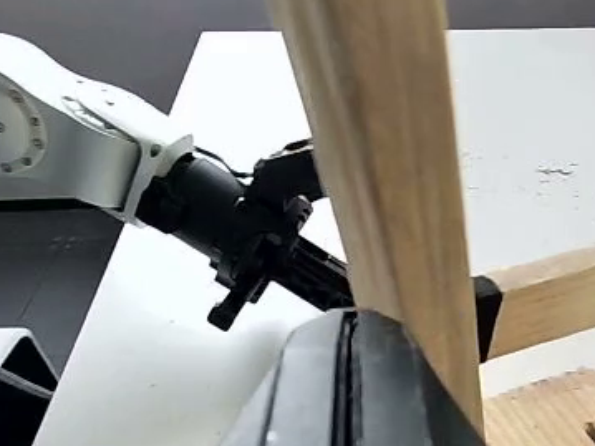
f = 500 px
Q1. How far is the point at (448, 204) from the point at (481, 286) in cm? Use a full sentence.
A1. The vector from the point at (448, 204) to the point at (481, 286) has a length of 4.0 cm.

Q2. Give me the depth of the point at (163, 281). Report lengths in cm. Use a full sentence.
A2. The distance between the camera and the point at (163, 281) comes out to 36.2 cm.

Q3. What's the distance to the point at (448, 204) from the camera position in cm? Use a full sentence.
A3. The z-distance from the camera to the point at (448, 204) is 10.0 cm.

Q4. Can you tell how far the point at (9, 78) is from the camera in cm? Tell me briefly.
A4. The point at (9, 78) is at a depth of 26.5 cm.

